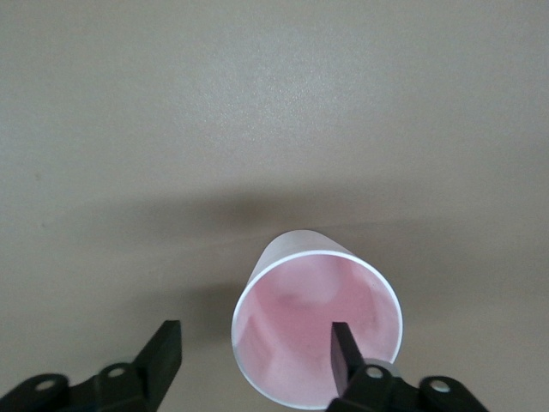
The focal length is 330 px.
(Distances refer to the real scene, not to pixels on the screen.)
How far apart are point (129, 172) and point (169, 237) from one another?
0.155ft

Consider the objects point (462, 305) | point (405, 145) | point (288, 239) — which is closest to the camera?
point (288, 239)

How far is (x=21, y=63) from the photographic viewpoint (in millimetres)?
194

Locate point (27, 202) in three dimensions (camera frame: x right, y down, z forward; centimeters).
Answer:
(-15.8, -0.5, 20.8)

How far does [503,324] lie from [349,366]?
0.181 metres

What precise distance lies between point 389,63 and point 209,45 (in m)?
0.108

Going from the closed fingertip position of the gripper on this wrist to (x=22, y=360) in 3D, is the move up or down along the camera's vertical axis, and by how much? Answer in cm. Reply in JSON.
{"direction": "down", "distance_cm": 4.2}

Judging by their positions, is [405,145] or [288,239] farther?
[405,145]

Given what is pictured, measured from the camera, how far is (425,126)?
0.684ft

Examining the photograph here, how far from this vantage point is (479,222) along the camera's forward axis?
0.724 feet

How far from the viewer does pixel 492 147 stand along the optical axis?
0.695 feet

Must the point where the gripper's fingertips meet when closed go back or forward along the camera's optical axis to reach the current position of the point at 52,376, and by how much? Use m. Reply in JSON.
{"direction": "back", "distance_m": 0.059}

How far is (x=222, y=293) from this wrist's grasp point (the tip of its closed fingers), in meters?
0.065

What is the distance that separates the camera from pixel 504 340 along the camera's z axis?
237 mm

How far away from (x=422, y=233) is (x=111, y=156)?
20.6cm

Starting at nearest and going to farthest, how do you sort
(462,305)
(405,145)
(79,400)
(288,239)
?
(79,400)
(288,239)
(405,145)
(462,305)

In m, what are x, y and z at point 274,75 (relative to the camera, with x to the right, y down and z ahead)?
(-0.001, -0.081, 0.200)

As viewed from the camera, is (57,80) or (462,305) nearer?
(57,80)

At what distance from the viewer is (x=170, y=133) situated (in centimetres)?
20.4

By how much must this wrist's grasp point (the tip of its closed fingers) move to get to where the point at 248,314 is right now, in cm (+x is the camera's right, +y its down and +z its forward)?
(-0.5, -0.6, 1.3)

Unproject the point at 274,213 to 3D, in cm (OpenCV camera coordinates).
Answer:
(-0.2, 0.2, 21.5)

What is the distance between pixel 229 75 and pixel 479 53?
0.153 meters

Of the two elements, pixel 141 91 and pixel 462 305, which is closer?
pixel 141 91

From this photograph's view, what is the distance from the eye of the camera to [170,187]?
210 mm

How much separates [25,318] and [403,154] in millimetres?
273

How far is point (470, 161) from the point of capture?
213 millimetres

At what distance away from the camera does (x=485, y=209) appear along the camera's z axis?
0.219 meters
